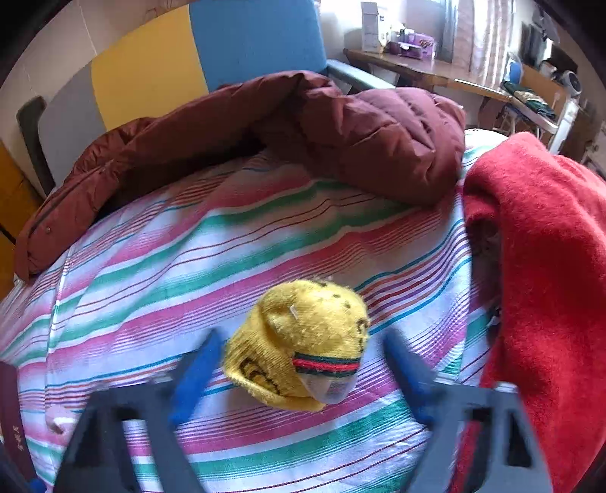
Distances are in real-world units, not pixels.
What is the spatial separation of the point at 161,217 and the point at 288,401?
20.6 centimetres

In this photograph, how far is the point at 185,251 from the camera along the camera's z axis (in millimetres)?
172

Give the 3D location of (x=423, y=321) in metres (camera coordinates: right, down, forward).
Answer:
(0.078, 0.036, 0.133)

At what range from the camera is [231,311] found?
0.154 metres

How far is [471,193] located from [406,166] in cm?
7.9

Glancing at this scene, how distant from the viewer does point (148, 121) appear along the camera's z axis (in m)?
0.268

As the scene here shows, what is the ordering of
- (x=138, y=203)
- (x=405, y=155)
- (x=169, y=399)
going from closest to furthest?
(x=169, y=399) → (x=405, y=155) → (x=138, y=203)

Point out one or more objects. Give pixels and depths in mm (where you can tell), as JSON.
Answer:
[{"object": "red blanket", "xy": [549, 284]}, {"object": "yellow rolled sock", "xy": [303, 341], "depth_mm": 94}, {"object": "desk", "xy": [417, 68]}, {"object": "striped bedspread", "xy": [189, 266], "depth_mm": 169}, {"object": "maroon puffer jacket", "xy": [341, 133], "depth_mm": 130}]

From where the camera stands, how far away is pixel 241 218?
7.61 inches

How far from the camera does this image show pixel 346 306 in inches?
3.90

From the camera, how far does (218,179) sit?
221 millimetres

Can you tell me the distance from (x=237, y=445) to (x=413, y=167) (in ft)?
0.682

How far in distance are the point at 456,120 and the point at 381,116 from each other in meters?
0.162

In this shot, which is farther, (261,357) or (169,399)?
(261,357)

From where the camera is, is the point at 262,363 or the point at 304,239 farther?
the point at 304,239

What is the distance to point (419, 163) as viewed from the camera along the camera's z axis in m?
0.128

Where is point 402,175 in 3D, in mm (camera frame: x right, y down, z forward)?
(67, -61, 138)

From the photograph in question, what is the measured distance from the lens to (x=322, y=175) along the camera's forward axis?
0.669 ft
